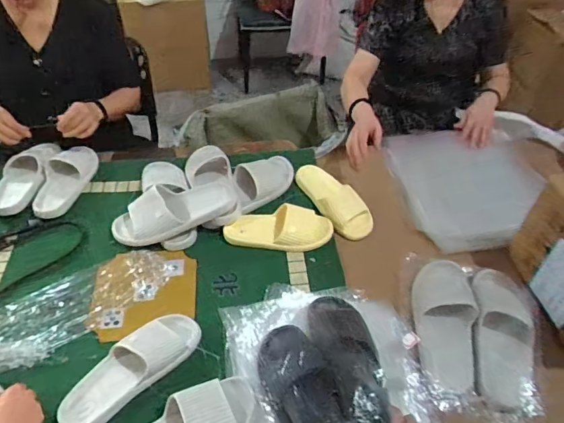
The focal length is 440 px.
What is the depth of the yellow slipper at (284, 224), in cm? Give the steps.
Edges: (225, 226), (331, 238)
Real span parallel to the image plane ≈ 24.6 cm
Apparent span = √((331 - 225)² + (238 - 226)²) = 107 px
Depth = focal length · real span / apparent span = 440 · 24.6 / 107 = 101.2 cm
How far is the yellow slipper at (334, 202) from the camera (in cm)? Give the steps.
Edges: (305, 165), (367, 236)
Real span parallel to the image plane ≈ 23.4 cm
Apparent span = √((367 - 305)² + (236 - 165)²) = 94 px
Depth = focal length · real span / apparent span = 440 · 23.4 / 94 = 109.5 cm
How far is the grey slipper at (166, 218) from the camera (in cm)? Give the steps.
Edges: (112, 234), (230, 182)
Real span parallel to the image plane ≈ 29.3 cm
Apparent span = √((230 - 112)² + (234 - 182)²) = 129 px
Depth = focal length · real span / apparent span = 440 · 29.3 / 129 = 99.9 cm
